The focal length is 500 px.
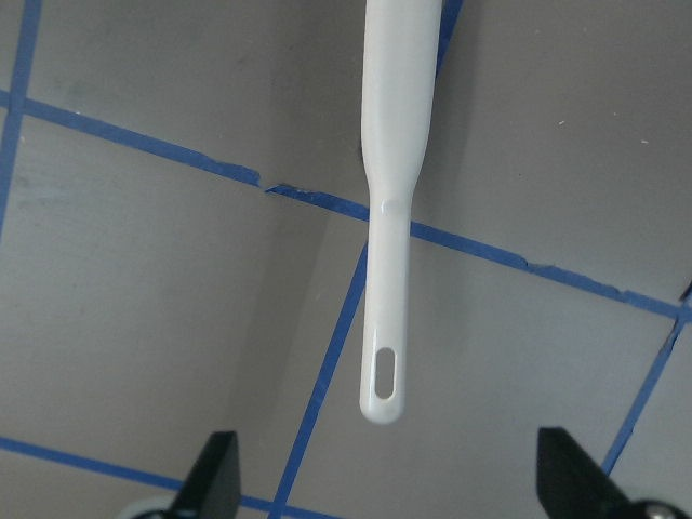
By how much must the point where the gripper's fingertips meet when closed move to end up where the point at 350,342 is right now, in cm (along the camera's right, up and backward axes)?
(-1.2, -0.1, -19.6)

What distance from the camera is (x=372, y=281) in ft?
0.93

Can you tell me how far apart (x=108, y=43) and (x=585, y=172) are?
31.2 centimetres

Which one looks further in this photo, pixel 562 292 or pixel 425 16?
pixel 562 292

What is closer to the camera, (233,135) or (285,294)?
(233,135)

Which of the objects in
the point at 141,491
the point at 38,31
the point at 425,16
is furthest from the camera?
the point at 141,491

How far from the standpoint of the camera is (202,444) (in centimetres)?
37.0

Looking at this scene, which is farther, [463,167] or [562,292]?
[562,292]

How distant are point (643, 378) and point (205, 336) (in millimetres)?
324

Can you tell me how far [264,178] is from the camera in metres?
0.32

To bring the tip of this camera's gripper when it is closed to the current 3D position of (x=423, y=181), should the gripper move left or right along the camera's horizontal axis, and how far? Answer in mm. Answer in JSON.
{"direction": "right", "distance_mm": 36}

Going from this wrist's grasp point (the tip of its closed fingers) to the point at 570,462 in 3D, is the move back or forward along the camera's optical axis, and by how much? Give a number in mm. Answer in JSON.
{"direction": "back", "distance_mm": 35}

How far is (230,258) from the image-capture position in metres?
0.34

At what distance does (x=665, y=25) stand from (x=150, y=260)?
1.191 feet

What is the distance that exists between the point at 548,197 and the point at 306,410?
0.746ft

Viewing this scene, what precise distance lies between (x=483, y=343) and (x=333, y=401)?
0.12 metres

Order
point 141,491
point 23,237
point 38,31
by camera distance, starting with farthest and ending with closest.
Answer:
point 141,491
point 23,237
point 38,31

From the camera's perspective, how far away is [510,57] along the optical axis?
31.1 cm

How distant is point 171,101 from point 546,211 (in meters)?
0.25

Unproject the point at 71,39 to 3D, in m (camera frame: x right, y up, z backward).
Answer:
(-0.168, 0.130, -0.297)

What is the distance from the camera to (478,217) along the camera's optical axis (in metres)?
0.34

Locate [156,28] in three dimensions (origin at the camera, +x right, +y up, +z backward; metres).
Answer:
(-0.117, 0.136, -0.298)

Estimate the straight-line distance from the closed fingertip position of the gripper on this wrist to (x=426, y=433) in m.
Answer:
0.23

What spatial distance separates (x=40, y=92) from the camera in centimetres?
30.4

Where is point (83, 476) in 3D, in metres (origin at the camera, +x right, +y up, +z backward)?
(-0.201, -0.165, -0.372)

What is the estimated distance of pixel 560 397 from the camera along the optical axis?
374mm

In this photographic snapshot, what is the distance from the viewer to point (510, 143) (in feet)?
1.07
